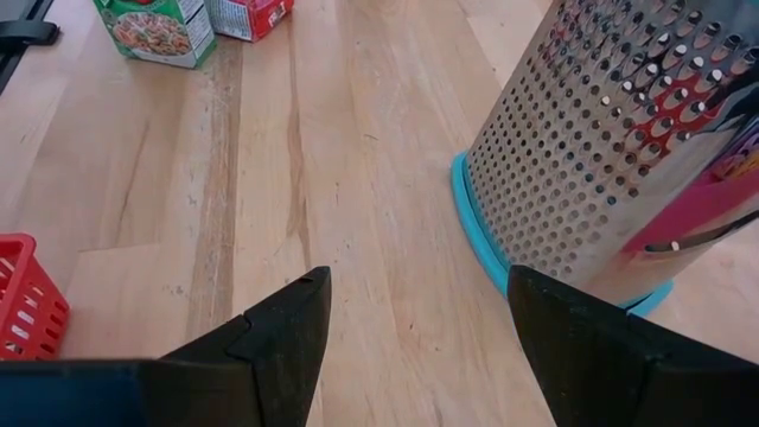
Input: How far away along the pointing direction is the box at <159, 29> from the gripper fingertips?
(A) 251 mm (B) 381 mm
Output: A
Input: What vertical jog, in the gripper frame, puts the fingertips in line with the box at <159, 29>?
(A) down by 90 mm (B) up by 90 mm
Output: B
Input: Determine the axial distance between the fingertips and the red bin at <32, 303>.
(A) 198 mm (B) 372 mm (C) 105 mm (D) 56 mm
Output: D
Input: Before grasping the red bin, what lateral and vertical alignment move is needed?
(A) left by 173 mm, up by 45 mm (B) right by 173 mm, down by 45 mm (C) left by 173 mm, down by 45 mm (D) right by 173 mm, up by 45 mm
Output: C
Input: Checking alignment with the box at <159, 29>: does the arm go left or right?
(A) right (B) left
Output: B
